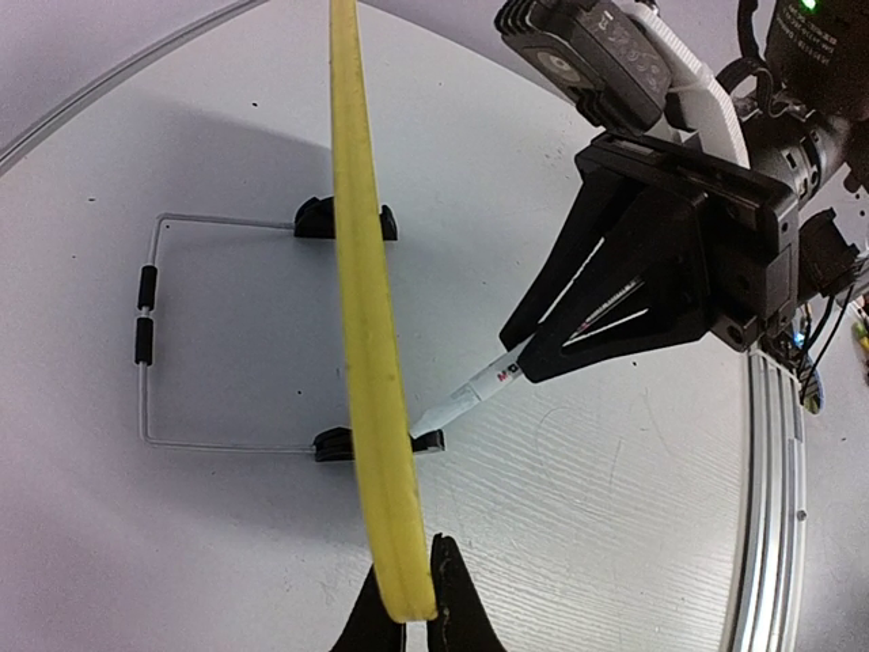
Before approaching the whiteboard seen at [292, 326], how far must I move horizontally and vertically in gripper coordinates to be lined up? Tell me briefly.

Move 83 millimeters left and 39 millimeters down.

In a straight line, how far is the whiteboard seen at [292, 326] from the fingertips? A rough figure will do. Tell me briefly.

About 210 millimeters from the whiteboard seen at [292, 326].

